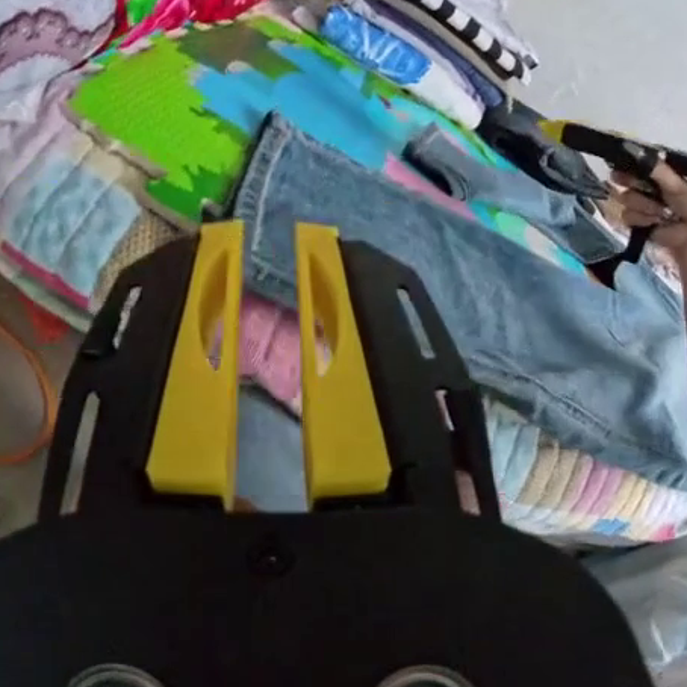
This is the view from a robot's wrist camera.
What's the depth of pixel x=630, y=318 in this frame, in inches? 23.7 inches
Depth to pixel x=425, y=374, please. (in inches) 3.3 inches
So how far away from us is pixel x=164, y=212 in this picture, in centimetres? 28.7 centimetres
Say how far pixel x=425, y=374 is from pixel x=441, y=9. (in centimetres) 91.2 centimetres
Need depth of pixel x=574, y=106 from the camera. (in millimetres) 1112 millimetres
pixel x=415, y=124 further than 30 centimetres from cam Yes
